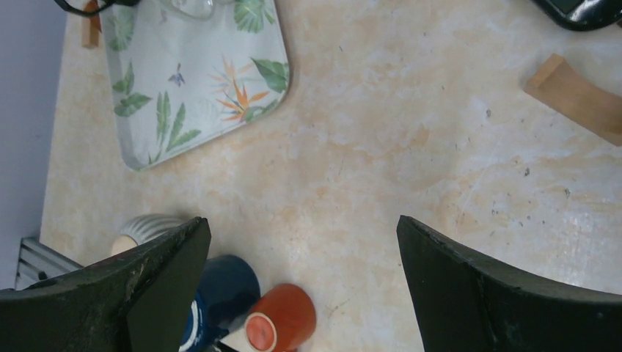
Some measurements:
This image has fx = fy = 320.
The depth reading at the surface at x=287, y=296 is 327 mm.
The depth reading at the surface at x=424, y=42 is 291 mm.
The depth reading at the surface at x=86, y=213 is 540 mm.
